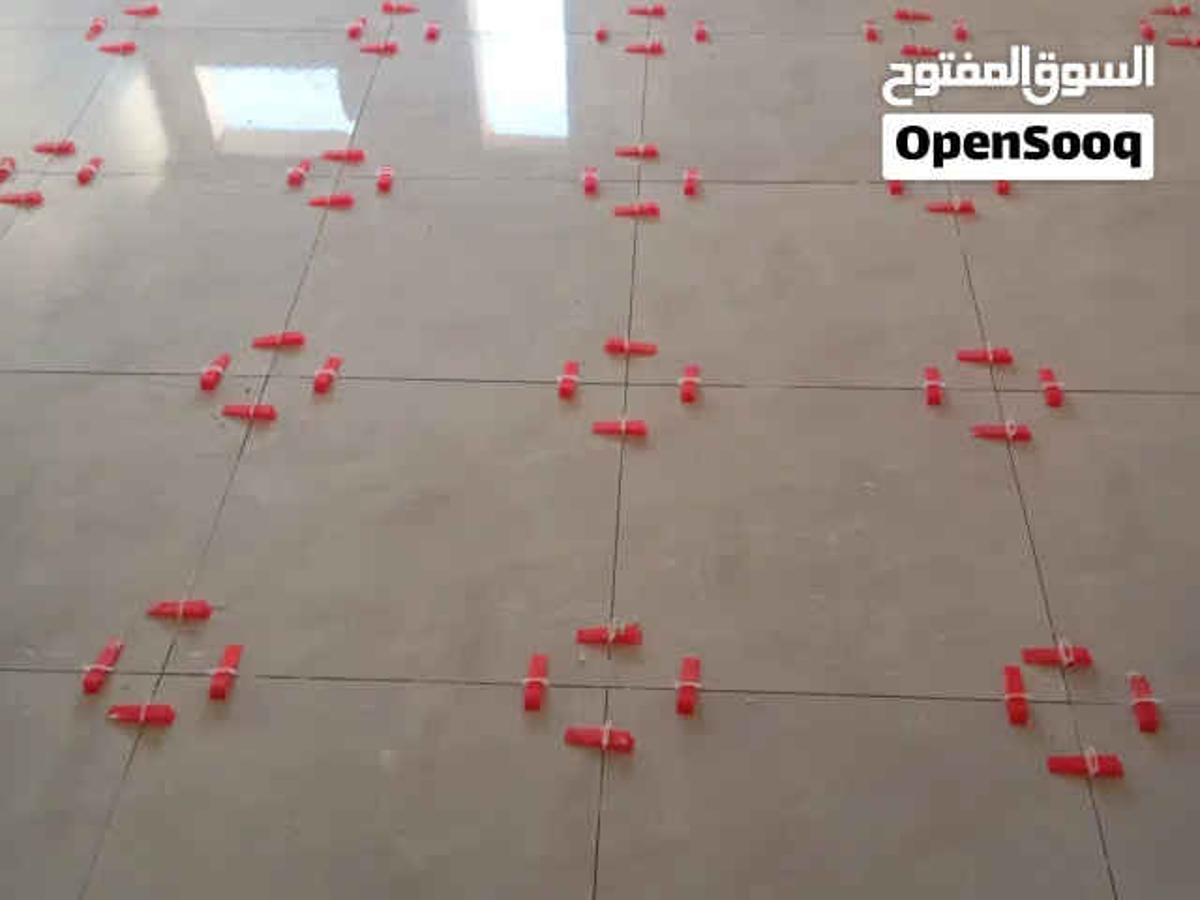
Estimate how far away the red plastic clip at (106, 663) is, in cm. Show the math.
Opposite edges: (117, 639), (86, 694)
Actual span ≈ 8.6 cm
Apparent span = √((117 - 86)² + (694 - 639)²) = 63 px
Focal length ≈ 1290 px
Distance from the camera = focal length · actual span / apparent span = 1290 · 8.6 / 63 = 176.1 cm
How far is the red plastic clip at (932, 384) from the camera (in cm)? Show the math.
Opposite edges: (934, 367), (934, 406)
Actual span ≈ 6.3 cm
Apparent span = 406 - 367 = 39 px
Distance from the camera = focal length · actual span / apparent span = 1290 · 6.3 / 39 = 208.4 cm
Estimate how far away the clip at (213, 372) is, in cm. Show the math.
Opposite edges: (224, 353), (203, 391)
Actual span ≈ 7.3 cm
Apparent span = √((224 - 203)² + (391 - 353)²) = 43 px
Distance from the camera = focal length · actual span / apparent span = 1290 · 7.3 / 43 = 219.0 cm
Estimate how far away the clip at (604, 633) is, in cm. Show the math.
Opposite edges: (575, 634), (642, 633)
Actual span ≈ 9.1 cm
Apparent span = √((642 - 575)² + (634 - 633)²) = 67 px
Distance from the camera = focal length · actual span / apparent span = 1290 · 9.1 / 67 = 175.2 cm
